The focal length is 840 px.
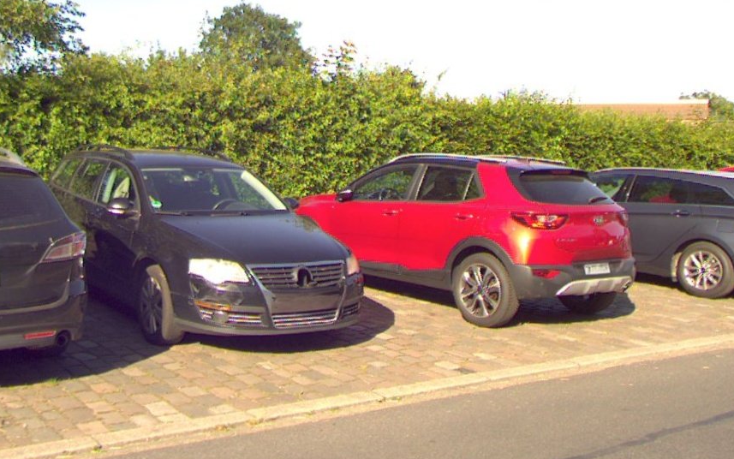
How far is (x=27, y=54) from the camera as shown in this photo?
1054 cm

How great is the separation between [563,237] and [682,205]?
3.55 meters

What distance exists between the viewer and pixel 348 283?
21.2 ft

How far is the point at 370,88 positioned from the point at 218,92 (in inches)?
127

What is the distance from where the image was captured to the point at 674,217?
1096cm

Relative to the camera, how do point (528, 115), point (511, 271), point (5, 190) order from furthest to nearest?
point (528, 115) > point (511, 271) > point (5, 190)

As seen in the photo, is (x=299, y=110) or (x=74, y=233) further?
(x=299, y=110)

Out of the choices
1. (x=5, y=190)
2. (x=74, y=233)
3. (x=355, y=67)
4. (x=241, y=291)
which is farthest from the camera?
(x=355, y=67)

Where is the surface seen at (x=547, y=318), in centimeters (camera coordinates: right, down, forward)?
(163, 77, 836)

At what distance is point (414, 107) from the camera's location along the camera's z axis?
50.7ft

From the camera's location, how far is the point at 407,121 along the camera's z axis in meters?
15.2

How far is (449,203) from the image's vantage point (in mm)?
8352

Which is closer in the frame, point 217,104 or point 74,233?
point 74,233

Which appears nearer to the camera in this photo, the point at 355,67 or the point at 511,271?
the point at 511,271

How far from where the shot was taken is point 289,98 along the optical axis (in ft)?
45.0

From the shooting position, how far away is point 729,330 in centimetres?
853

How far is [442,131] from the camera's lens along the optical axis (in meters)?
16.3

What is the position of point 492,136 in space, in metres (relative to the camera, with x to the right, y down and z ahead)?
(2.40, -1.78, 17.18)

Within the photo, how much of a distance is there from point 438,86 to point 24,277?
13.0 m

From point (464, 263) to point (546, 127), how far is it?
1077 cm

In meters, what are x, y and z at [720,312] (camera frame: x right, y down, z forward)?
(3.49, 0.77, 9.35)

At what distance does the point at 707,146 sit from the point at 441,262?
1620cm

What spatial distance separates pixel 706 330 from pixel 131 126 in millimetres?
7530
